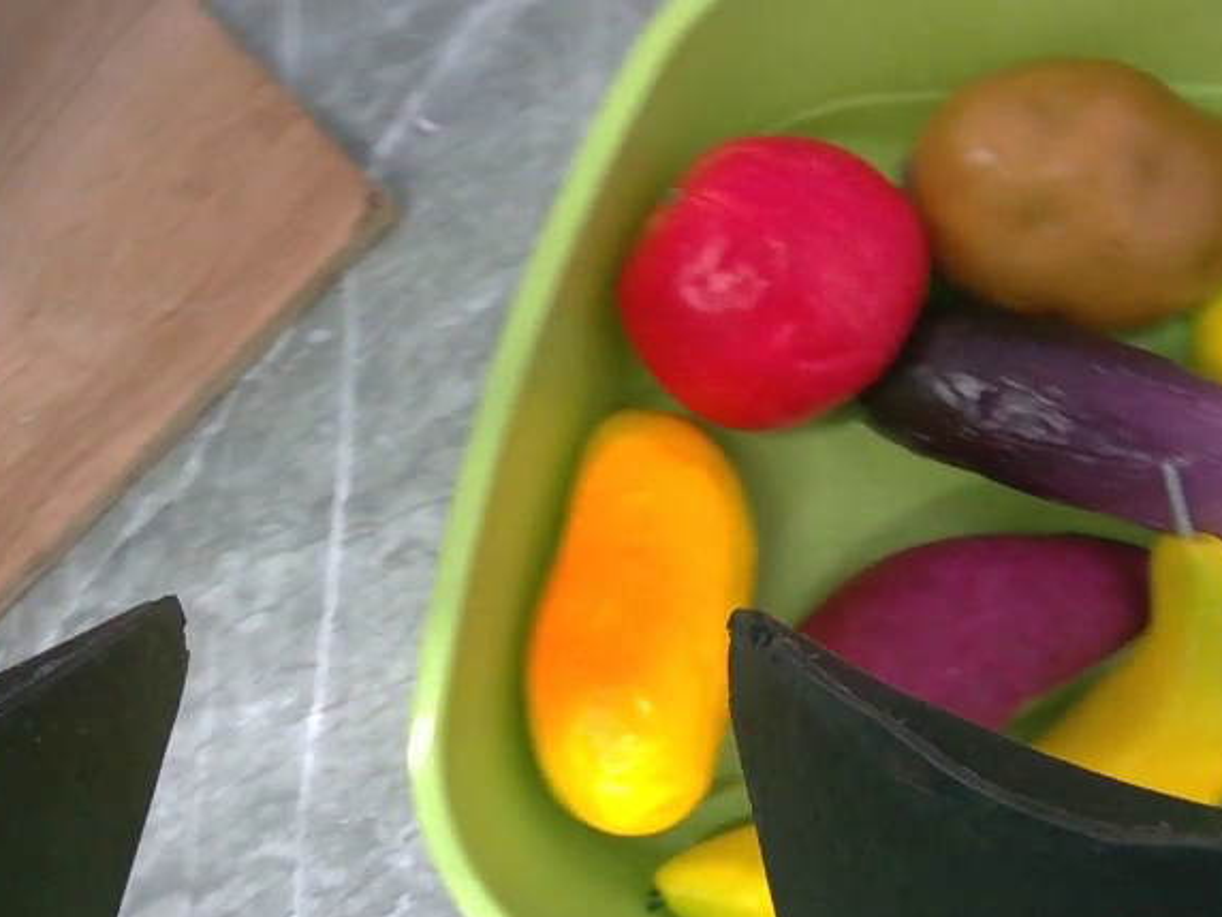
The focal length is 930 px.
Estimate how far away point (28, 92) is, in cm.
35.6
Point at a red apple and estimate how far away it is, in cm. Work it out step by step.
Pixel: (772, 278)
Edges: (682, 402), (869, 165)
Size in pixels = √((869 − 682)² + (402 − 165)²) = 302 px
Physical size ≈ 7.3 cm
Depth = focal length × physical size / size in pixels = 930 × 7.3 / 302 = 22.5 cm
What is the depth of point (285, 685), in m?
0.321
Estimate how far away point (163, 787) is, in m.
0.327
